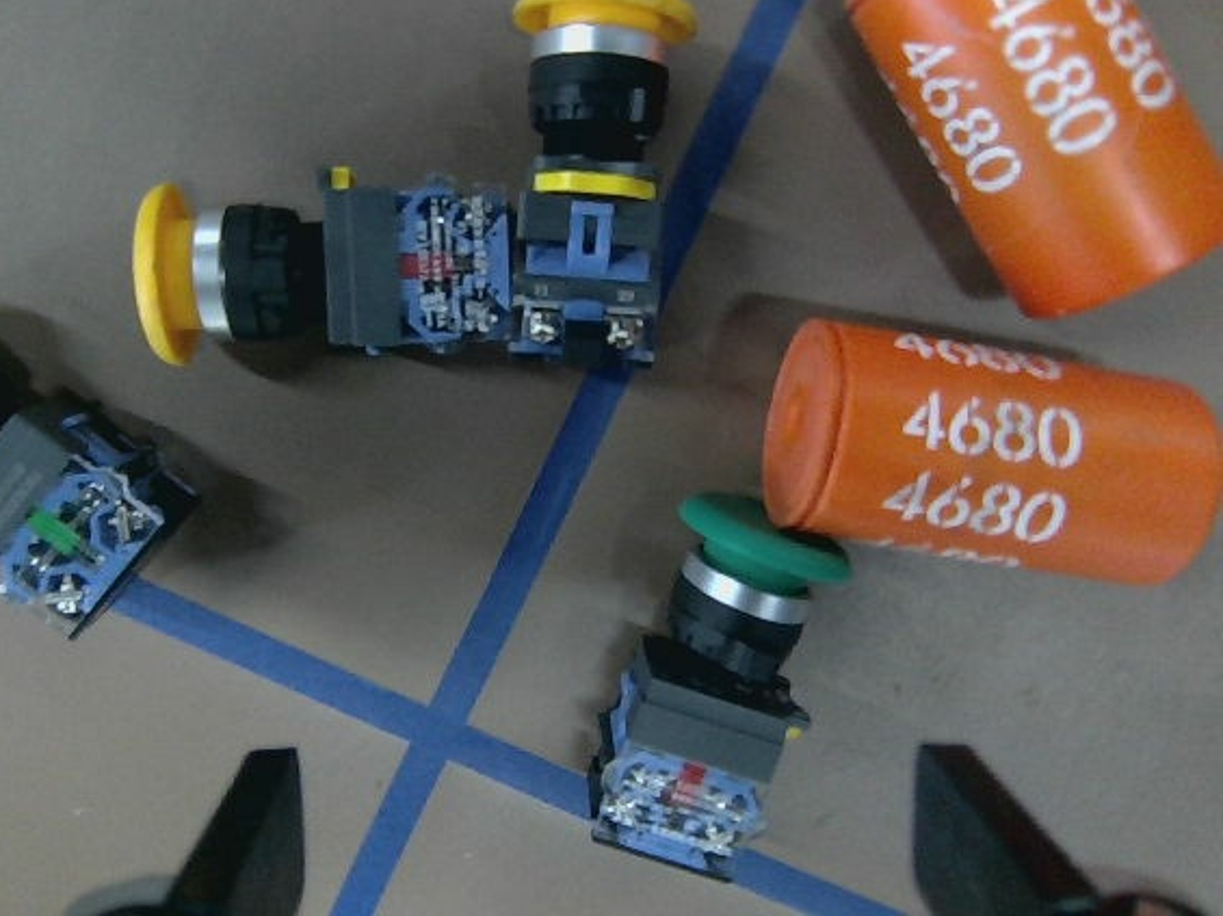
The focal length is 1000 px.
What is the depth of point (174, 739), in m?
0.24
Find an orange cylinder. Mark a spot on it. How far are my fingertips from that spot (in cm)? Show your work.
Where the fingertips would meet: pixel (613, 760), depth ≈ 16.0 cm
Orange cylinder: pixel (975, 451), depth ≈ 19.2 cm
Forward = object depth - fingertip depth = 19.2 - 16.0 = 3.2 cm
Right of the fingertips ≈ 7.2 cm
Down from the fingertips ≈ -4.8 cm
Straight-line distance = √(forward² + right² + down²) = √(3.2² + 7.2² + (-4.8)²) = 9.2 cm
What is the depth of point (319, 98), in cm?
22.9
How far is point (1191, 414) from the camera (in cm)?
19.9
